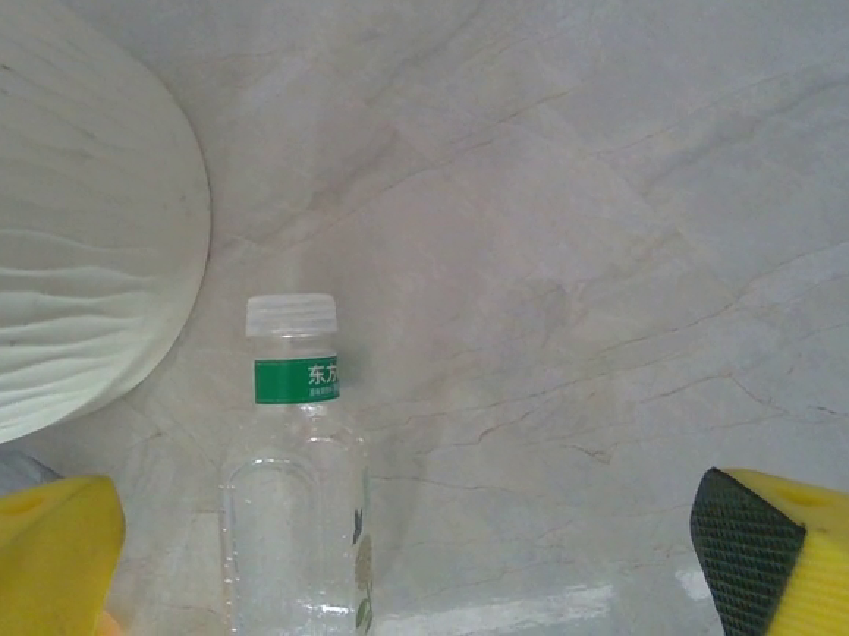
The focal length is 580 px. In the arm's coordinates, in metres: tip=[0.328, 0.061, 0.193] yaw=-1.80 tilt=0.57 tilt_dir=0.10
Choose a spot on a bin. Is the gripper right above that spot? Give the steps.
Bin: pixel (38, 270)
Where the gripper would land: (484, 389)
Error right in the image ~ -0.130 m
Error up in the image ~ 0.049 m
Image right, in the arm's axes = (cos(yaw), sin(yaw)) = (cos(-1.80), sin(-1.80)) = (-0.227, -0.974)
Image up, in the arm's axes = (-sin(yaw), cos(yaw)) = (0.974, -0.227)
Move = error right * image right + error up * image up = -0.130 * (-0.227, -0.974) + 0.049 * (0.974, -0.227) = (0.077, 0.115) m
Goal = tip + move = (0.328, 0.061) + (0.077, 0.115) = (0.405, 0.176) m
Length of the move = sqrt(0.077**2 + 0.115**2) = 0.138 m
Lined up (within 0.02 m)? 0.138 >= 0.02, so no
